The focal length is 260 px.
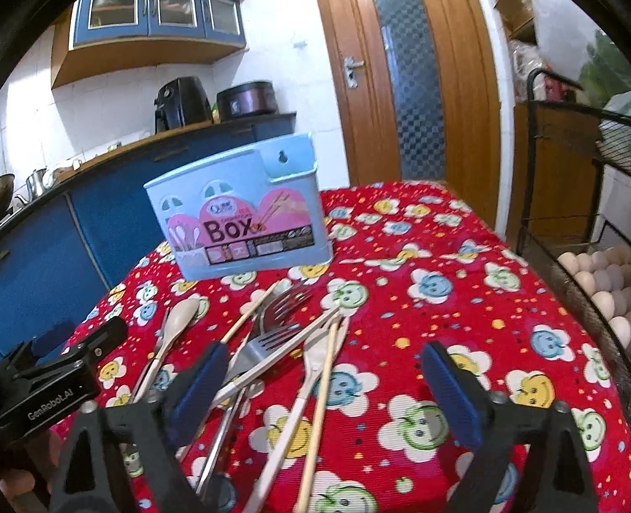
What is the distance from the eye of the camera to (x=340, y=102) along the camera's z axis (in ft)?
3.96

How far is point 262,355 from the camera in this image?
6.24 inches

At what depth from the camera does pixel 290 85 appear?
1257 mm

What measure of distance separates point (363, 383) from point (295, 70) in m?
1.56

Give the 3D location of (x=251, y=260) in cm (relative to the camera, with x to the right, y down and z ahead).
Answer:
(-7.0, 0.4, 27.7)

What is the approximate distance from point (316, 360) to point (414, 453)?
0.09 metres

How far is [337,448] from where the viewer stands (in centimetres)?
10.8

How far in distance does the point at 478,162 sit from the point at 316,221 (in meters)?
1.29

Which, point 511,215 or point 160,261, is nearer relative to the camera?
point 160,261

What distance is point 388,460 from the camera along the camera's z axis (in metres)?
0.10

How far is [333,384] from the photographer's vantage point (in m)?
0.15

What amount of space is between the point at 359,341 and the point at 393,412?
0.201 ft

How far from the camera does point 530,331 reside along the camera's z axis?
0.13m

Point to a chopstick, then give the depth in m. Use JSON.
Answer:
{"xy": [323, 384], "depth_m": 0.140}

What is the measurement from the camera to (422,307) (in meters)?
0.19

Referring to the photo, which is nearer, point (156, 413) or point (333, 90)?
point (156, 413)

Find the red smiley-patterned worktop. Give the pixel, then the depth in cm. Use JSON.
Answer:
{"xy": [470, 317], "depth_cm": 16.2}

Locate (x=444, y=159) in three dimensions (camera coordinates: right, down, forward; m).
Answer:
(0.682, -0.529, 1.181)

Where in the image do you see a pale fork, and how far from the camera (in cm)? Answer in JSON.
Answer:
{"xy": [319, 359], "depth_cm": 16.1}

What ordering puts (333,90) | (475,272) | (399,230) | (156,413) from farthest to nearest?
(333,90), (399,230), (475,272), (156,413)
